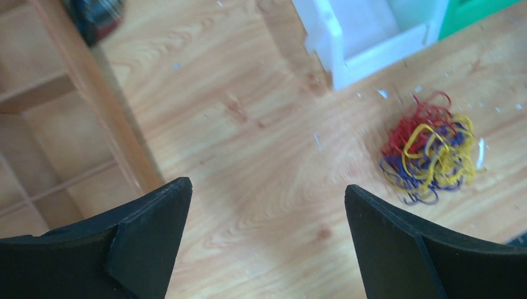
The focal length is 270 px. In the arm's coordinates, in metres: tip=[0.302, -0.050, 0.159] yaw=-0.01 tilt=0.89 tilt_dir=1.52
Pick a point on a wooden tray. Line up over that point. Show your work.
Wooden tray: at (46, 142)
Where the gripper would land: (261, 171)
Offset right in the image ≈ -0.218 m
Offset up in the image ≈ 0.027 m
Image right, in the arm's axes = (cos(yaw), sin(yaw)) = (cos(-0.01), sin(-0.01)) = (1.000, -0.010)
Image up, in the arm's axes = (-sin(yaw), cos(yaw)) = (0.010, 1.000)
Move = offset right * image right + offset up * image up = -0.218 * (1.000, -0.010) + 0.027 * (0.010, 1.000) = (-0.218, 0.029) m
Target = tip + move = (0.302, -0.050) + (-0.218, 0.029) = (0.084, -0.021) m
Distance to move = sqrt((-0.218)^2 + 0.029^2) = 0.220 m
Lined up before the move (within 0.02 m)? 0.220 >= 0.02, so no
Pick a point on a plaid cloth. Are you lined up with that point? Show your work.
Plaid cloth: at (96, 15)
Where the gripper would land: (261, 171)
Offset right in the image ≈ -0.167 m
Offset up in the image ≈ 0.152 m
Image right, in the arm's axes = (cos(yaw), sin(yaw)) = (cos(-0.01), sin(-0.01)) = (1.000, -0.010)
Image up, in the arm's axes = (-sin(yaw), cos(yaw)) = (0.010, 1.000)
Move = offset right * image right + offset up * image up = -0.167 * (1.000, -0.010) + 0.152 * (0.010, 1.000) = (-0.165, 0.154) m
Target = tip + move = (0.302, -0.050) + (-0.165, 0.154) = (0.137, 0.104) m
Distance to move = sqrt((-0.165)^2 + 0.154^2) = 0.226 m
Lined up (within 0.02 m)? 0.226 >= 0.02, so no
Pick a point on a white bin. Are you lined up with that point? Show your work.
White bin: at (366, 33)
Where the gripper would land: (261, 171)
Offset right in the image ≈ 0.115 m
Offset up in the image ≈ 0.156 m
Image right, in the arm's axes = (cos(yaw), sin(yaw)) = (cos(-0.01), sin(-0.01)) = (1.000, -0.010)
Image up, in the arm's axes = (-sin(yaw), cos(yaw)) = (0.010, 1.000)
Move = offset right * image right + offset up * image up = 0.115 * (1.000, -0.010) + 0.156 * (0.010, 1.000) = (0.117, 0.155) m
Target = tip + move = (0.302, -0.050) + (0.117, 0.155) = (0.419, 0.105) m
Distance to move = sqrt(0.117^2 + 0.155^2) = 0.194 m
Lined up (within 0.02 m)? 0.194 >= 0.02, so no
